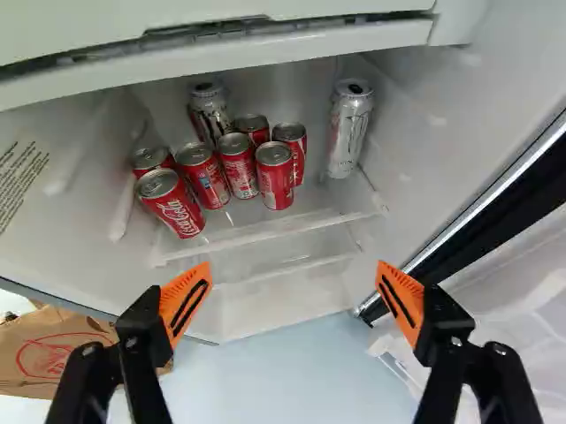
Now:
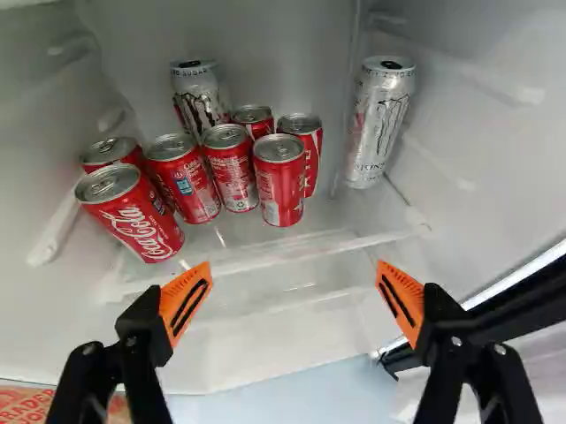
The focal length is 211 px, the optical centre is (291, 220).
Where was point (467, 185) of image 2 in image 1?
[407, 178]
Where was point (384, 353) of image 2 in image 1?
[363, 309]
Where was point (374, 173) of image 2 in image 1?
[348, 167]
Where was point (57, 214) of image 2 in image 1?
[121, 205]
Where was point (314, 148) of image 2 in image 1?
[300, 150]
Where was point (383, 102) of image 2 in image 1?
[350, 117]
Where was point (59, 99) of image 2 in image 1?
[109, 119]
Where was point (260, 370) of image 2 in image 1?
[264, 324]
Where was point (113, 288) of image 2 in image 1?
[159, 256]
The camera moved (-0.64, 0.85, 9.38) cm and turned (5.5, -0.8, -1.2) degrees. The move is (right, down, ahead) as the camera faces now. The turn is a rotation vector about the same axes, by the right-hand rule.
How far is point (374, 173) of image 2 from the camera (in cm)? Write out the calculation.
Same point in image 1: (348, 167)
Lens distortion: small
Corrected for the turn = (348, 167) rotated by (-5.5, 0.8, 1.2) degrees = (351, 189)
Shift in x = 351 - 374 = -23 px
Pixels from centre = 351 - 291 = 60 px
Depth = (focal length * move right - pixels from centre * move ahead) / shift = (211 * (-0.64) - 60 * 9.38) / (-23) = (-135.04 - 562.8) / (-23) = -697.84 / (-23) = 30.3 cm
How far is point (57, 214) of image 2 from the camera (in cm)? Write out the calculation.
Same point in image 1: (121, 205)
Lens distortion: too large to triangulate
Depth: about 19.1 cm
